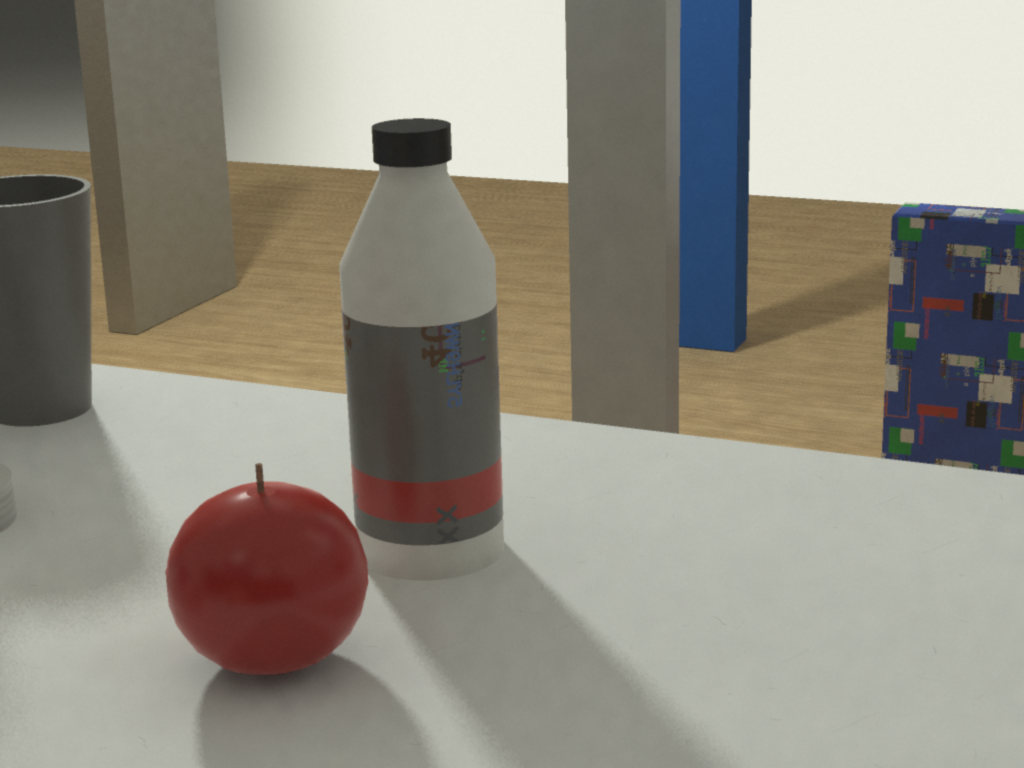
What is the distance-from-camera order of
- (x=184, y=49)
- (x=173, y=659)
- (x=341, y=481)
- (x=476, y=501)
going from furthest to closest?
(x=184, y=49)
(x=341, y=481)
(x=476, y=501)
(x=173, y=659)

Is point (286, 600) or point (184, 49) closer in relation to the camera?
point (286, 600)

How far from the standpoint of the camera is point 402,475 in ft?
2.236

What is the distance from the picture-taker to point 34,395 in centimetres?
87.1

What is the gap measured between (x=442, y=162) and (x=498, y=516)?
0.474 ft

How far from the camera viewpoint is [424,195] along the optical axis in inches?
26.01

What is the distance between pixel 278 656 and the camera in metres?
0.600

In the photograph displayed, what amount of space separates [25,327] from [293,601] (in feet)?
1.069

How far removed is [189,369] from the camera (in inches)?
152.65

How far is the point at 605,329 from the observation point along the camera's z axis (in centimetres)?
260.2

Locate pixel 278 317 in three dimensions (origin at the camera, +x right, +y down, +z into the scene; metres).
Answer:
(-0.559, -0.159, 4.241)

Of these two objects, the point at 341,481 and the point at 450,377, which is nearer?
the point at 450,377

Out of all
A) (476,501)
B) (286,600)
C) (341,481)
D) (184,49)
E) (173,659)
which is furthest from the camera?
(184,49)

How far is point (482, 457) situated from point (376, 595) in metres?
0.067

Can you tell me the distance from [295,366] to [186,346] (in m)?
0.317

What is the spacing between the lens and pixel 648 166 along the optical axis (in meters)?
2.497

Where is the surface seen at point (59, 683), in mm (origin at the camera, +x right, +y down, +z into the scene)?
(-159, 105, 622)

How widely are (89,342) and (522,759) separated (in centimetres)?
41.3

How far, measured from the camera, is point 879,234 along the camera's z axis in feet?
15.900

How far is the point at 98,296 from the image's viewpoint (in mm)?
4462

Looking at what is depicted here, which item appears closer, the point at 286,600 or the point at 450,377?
the point at 286,600

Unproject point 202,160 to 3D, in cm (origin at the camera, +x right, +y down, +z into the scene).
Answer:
(-75.2, -54.3, 430.5)

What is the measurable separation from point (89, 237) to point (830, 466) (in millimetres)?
376
